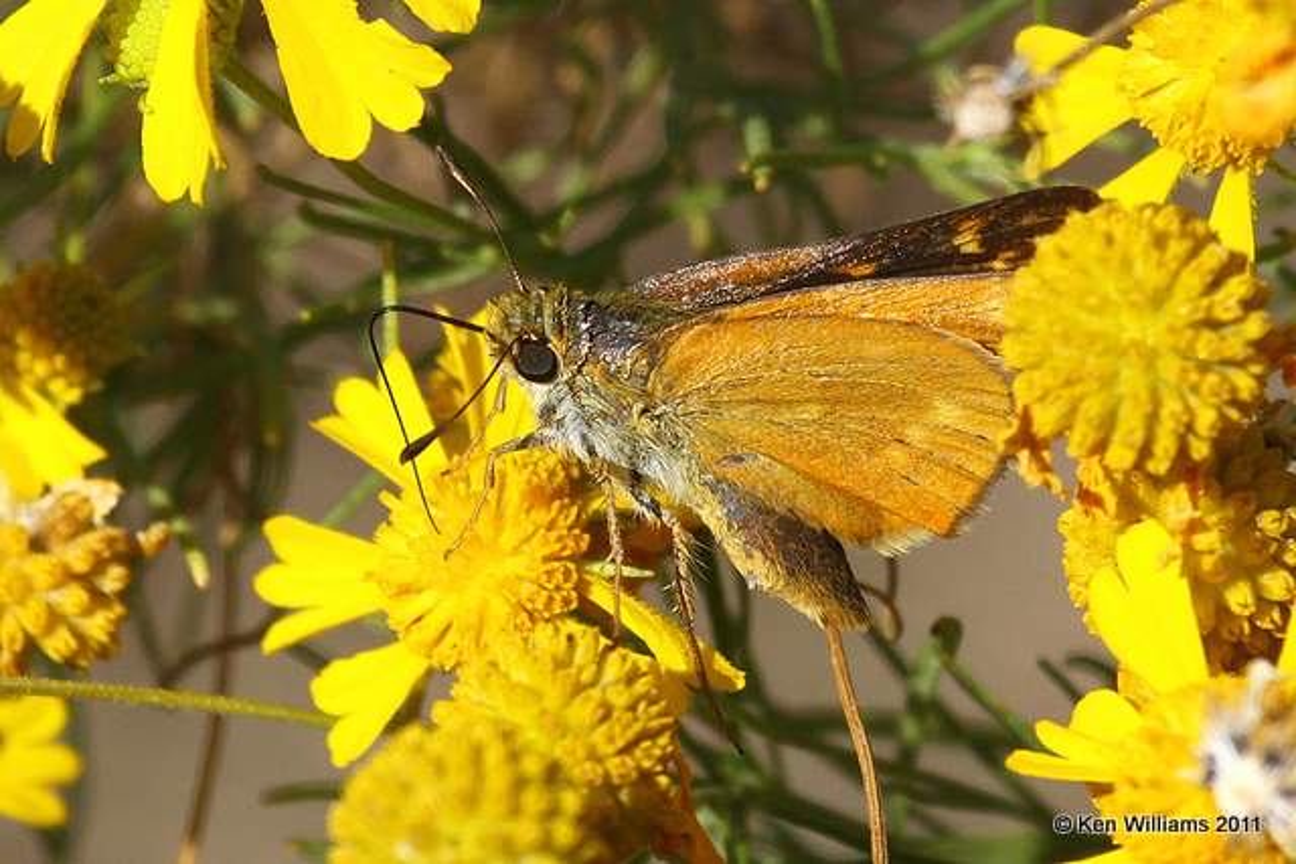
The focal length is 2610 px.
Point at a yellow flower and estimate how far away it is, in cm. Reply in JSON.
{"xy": [418, 559], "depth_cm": 9.1}
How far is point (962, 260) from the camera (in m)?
0.091
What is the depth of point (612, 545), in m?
0.090
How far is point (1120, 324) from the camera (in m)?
0.078
